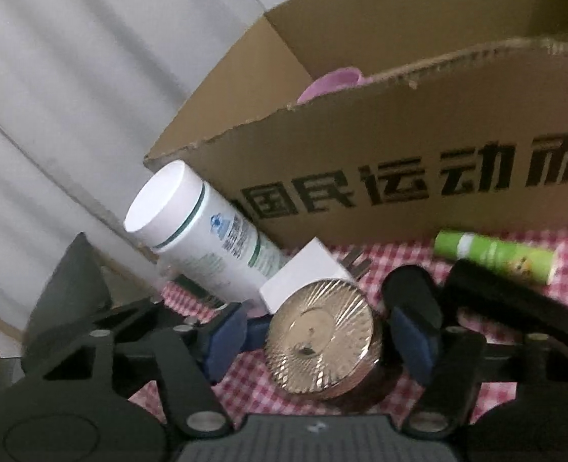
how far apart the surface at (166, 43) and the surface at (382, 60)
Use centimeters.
Close to 118.0 centimeters.
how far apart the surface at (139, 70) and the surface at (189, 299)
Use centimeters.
Close to 117.9 centimeters.
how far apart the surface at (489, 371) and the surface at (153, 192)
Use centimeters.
Close to 22.8 centimeters.
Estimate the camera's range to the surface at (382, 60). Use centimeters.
Approximately 37.0 centimeters.
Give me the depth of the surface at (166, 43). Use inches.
Close to 49.7 inches.
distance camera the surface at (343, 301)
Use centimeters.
It's about 12.6 centimeters away.
